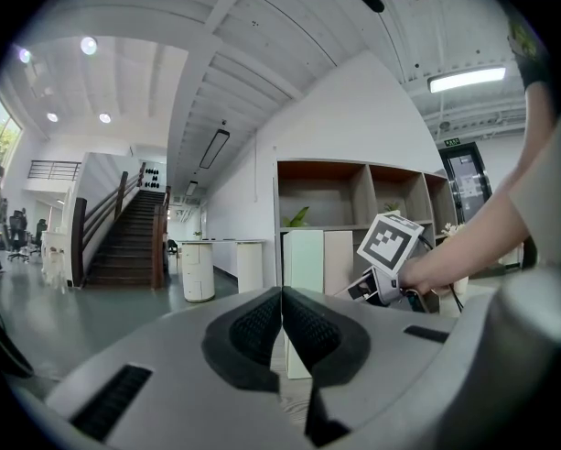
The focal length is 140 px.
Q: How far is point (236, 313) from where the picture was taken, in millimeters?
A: 68
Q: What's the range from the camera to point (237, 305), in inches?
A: 3.1
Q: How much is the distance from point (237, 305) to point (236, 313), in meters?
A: 0.010
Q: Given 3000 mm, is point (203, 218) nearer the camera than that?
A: No
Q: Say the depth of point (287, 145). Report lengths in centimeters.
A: 149.8
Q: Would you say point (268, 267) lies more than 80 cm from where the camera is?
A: Yes
